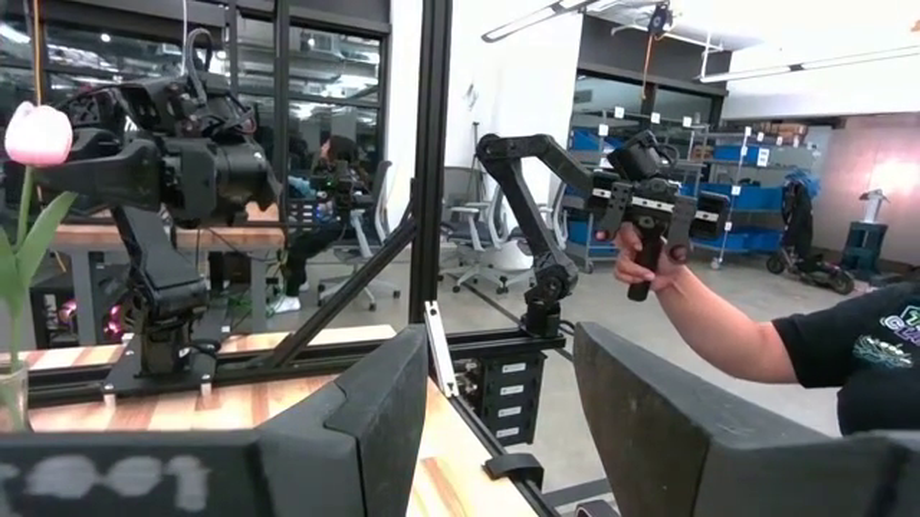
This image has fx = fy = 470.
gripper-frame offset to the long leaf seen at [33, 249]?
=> 338 millimeters left, 55 millimeters down and 235 millimeters forward
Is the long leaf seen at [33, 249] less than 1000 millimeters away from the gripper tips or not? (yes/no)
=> yes
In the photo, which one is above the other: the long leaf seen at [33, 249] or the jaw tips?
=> the long leaf seen at [33, 249]
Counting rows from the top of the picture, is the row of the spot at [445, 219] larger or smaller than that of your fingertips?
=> smaller
